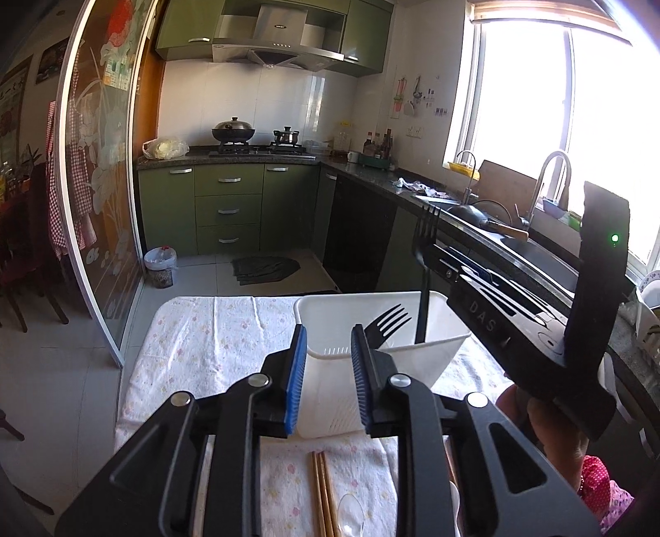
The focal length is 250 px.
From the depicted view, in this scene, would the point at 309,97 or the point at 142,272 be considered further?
the point at 309,97

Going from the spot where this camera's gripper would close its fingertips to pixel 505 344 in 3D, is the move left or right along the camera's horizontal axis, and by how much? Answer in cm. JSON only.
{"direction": "right", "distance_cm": 8.0}

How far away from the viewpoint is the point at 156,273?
1394 mm

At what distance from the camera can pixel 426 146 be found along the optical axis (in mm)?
1481

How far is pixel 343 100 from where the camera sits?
2006 mm

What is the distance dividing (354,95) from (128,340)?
103.62 inches

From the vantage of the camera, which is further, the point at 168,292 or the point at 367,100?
the point at 367,100

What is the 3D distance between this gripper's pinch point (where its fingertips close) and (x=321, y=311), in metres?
0.07

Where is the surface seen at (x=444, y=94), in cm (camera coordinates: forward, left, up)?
(122.7, -76.0, 114.5)

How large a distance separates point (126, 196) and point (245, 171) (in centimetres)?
80.9

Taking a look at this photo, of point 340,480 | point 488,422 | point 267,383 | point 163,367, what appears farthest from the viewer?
point 163,367

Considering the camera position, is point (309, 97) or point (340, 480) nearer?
point (340, 480)

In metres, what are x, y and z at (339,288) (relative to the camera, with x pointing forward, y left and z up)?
(1.654, -0.074, -0.115)

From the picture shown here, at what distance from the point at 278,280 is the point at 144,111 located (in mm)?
1630

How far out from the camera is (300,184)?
5.721ft

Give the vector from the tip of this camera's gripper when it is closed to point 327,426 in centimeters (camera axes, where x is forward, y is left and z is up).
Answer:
(8.9, 0.0, -12.0)

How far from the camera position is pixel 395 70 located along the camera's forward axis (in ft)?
4.99

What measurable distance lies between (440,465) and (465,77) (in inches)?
73.21

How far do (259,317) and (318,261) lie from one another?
1630 mm

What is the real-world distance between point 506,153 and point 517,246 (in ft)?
2.22

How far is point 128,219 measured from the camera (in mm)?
1192

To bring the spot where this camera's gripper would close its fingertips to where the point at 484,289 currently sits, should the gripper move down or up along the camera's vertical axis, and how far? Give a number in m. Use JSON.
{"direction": "up", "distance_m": 0.025}

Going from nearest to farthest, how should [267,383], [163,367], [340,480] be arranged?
[267,383], [340,480], [163,367]

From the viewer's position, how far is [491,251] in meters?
0.64

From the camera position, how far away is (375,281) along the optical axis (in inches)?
49.26

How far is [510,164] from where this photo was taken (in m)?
1.06

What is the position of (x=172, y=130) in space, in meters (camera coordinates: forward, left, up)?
(1.555, 1.268, 1.146)
